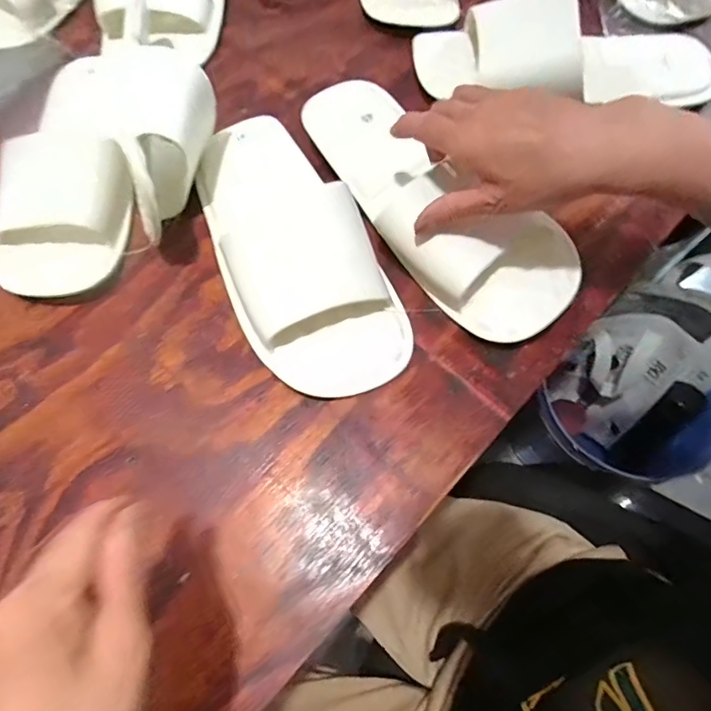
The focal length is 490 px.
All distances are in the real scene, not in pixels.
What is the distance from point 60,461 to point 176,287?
15.3 centimetres

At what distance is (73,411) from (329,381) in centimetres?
18.8

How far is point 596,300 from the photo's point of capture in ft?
1.243

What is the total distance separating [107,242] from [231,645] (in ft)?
1.016

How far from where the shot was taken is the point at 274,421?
351 mm

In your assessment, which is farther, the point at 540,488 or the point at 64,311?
the point at 540,488

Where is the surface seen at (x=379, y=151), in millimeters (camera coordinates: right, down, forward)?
(20, -172, 415)

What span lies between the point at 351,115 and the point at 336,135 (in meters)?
0.024

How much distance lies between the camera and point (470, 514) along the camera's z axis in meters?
0.459

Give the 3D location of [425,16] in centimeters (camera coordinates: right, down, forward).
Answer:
(6.8, -33.3, 48.3)

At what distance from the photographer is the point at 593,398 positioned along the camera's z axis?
0.881m

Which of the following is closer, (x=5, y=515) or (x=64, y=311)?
(x=5, y=515)

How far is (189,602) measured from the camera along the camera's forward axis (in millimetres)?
308

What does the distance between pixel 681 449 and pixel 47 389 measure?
90.1 centimetres

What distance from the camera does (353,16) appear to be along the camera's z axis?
0.504m

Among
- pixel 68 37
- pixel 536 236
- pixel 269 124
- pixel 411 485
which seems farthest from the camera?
pixel 68 37

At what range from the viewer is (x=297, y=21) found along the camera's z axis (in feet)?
1.671

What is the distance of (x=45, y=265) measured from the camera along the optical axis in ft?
1.295

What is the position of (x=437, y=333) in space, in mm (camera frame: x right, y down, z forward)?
(62, -16, 369)

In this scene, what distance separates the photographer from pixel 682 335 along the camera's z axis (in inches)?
28.08

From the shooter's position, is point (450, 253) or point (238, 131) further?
point (238, 131)

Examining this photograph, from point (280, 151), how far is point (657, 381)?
2.256 ft

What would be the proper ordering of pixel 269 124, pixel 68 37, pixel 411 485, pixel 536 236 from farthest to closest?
pixel 68 37 → pixel 269 124 → pixel 536 236 → pixel 411 485
